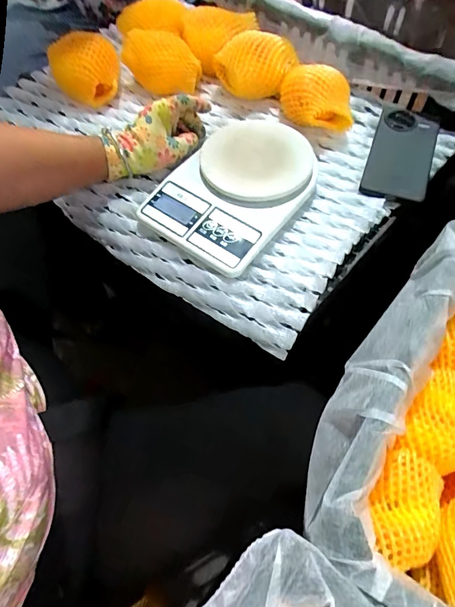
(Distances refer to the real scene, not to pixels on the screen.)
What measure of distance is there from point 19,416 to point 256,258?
10.62 inches

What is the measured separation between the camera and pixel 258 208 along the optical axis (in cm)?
43.1

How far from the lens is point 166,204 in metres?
0.449

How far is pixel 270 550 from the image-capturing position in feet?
0.868

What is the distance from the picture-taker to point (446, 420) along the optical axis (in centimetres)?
36.9

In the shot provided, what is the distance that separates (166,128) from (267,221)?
180 mm

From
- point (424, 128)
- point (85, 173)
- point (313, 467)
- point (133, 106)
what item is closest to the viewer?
point (313, 467)

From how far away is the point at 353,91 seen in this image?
0.540 m

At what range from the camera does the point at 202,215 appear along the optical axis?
1.428 feet

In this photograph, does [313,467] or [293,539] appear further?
[313,467]

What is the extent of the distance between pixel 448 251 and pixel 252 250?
19.0cm

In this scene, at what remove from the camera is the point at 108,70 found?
0.545 m

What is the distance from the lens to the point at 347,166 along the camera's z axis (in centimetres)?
49.3

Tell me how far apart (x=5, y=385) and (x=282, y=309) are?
252 millimetres

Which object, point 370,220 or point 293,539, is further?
point 370,220

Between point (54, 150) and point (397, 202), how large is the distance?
0.401 m

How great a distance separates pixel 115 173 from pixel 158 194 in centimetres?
6.1

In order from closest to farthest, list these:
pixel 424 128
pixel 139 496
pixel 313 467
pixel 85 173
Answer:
pixel 313 467
pixel 139 496
pixel 85 173
pixel 424 128

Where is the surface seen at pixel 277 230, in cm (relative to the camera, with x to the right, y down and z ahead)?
(5.6, -8.2, 42.9)

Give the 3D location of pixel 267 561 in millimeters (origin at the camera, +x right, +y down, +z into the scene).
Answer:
(27, 176, 260)

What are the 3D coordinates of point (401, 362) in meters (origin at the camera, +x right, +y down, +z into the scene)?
(0.145, 0.049, 0.318)

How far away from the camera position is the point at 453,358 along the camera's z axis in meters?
0.403

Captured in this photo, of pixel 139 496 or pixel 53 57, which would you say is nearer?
pixel 139 496
